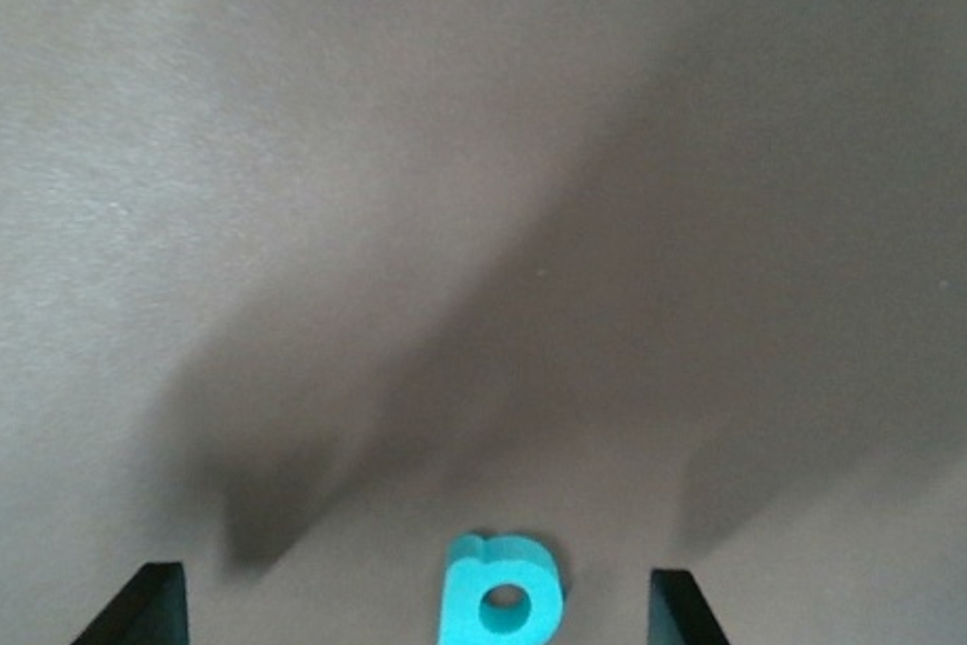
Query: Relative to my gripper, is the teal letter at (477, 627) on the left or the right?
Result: right
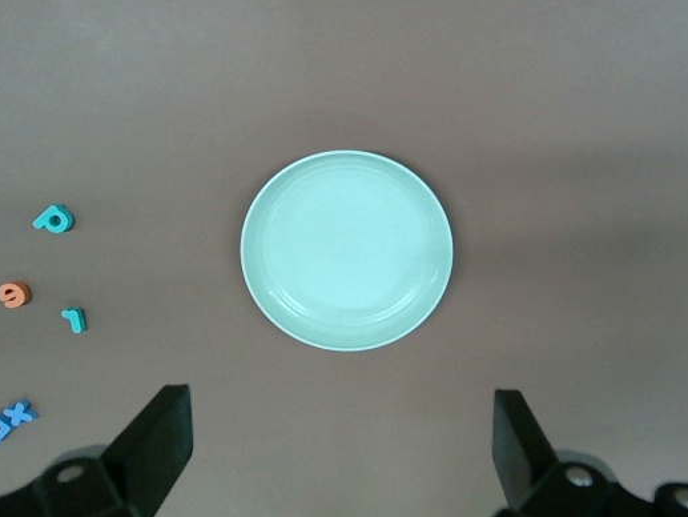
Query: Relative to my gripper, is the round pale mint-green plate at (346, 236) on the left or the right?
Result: left
